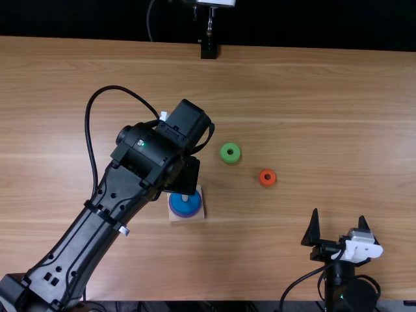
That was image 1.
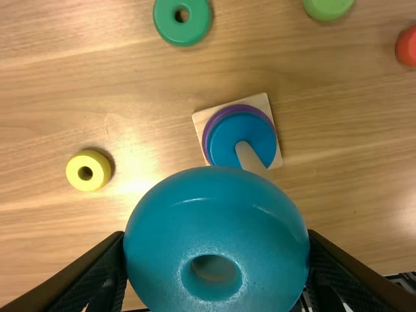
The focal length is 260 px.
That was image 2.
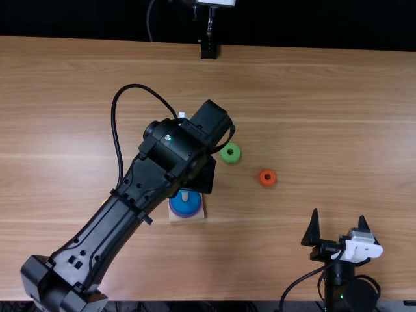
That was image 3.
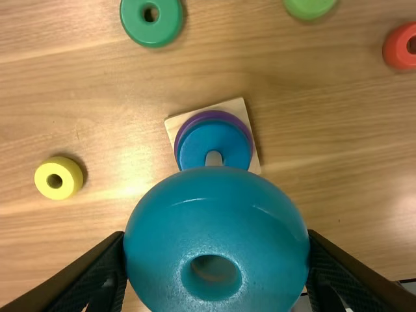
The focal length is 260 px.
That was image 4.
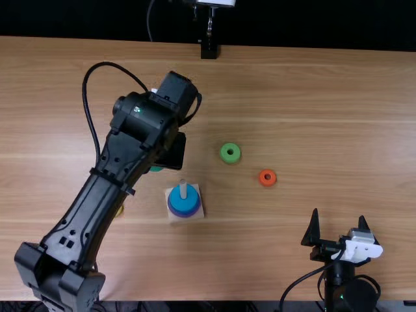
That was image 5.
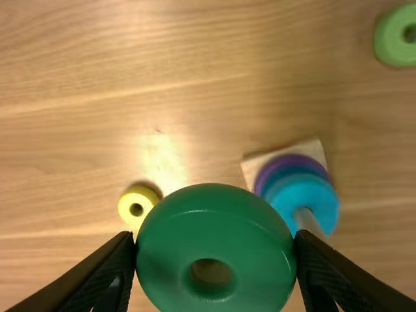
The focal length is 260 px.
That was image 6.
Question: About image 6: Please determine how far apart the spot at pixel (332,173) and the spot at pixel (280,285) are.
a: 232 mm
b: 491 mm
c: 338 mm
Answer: a

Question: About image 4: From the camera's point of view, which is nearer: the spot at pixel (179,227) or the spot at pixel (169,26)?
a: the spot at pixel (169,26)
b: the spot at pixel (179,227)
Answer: b

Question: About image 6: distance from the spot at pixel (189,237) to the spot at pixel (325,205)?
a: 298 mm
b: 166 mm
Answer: b

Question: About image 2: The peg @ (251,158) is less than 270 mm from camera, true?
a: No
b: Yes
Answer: b

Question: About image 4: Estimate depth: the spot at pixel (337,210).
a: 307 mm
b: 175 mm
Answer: a

